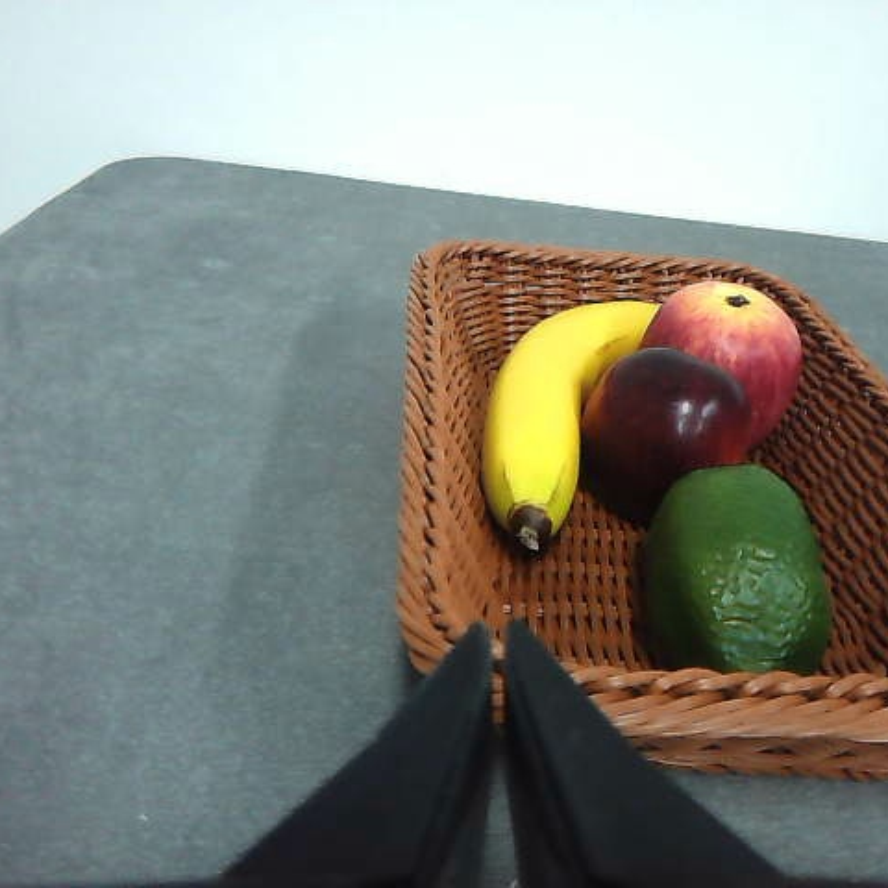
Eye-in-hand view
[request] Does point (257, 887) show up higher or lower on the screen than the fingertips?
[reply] lower
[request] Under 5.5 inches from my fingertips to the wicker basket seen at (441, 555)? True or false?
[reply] true
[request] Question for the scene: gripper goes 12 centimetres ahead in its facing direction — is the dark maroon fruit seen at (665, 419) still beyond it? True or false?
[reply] true
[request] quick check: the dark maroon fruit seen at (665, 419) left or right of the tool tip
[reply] right
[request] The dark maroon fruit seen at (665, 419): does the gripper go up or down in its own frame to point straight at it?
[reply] down
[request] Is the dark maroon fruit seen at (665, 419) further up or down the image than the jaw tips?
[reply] up
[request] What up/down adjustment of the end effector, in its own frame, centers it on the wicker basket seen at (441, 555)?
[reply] down 1.3 inches
